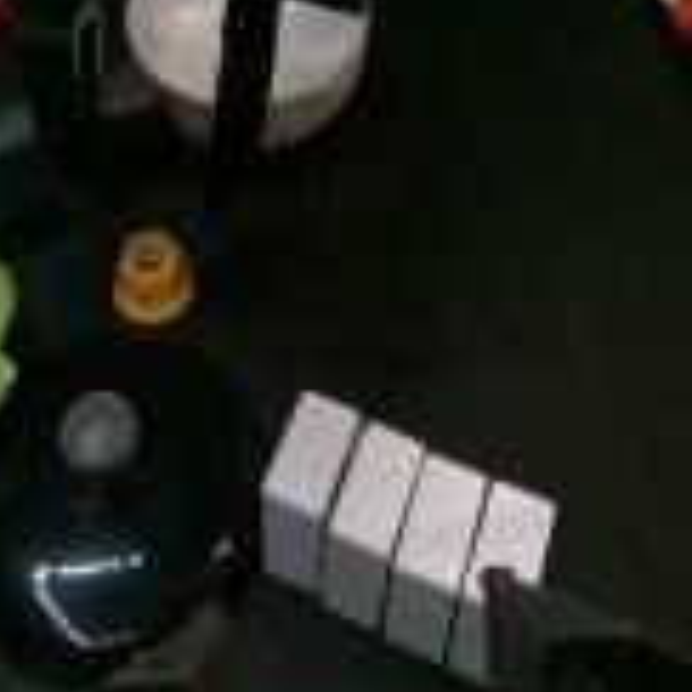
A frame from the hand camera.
Please report the distance between the lens and the spot at pixel (218, 360). Round it. Spell it out.
Thirty-six centimetres
Which sits in front relative to the camera, the spot at pixel (655, 104) or the spot at pixel (536, 314)?
The spot at pixel (536, 314)
Where along the depth axis is the spot at pixel (320, 314), counting from the camera? Round it. Spell it out.
Thirty-seven centimetres
Kindly provide the distance between the spot at pixel (218, 360) and the spot at pixel (655, 104). Round it. Spell it out.
Twenty-five centimetres
distance from camera to the spot at pixel (275, 348)? Round it. Spell it out.
Thirty-six centimetres
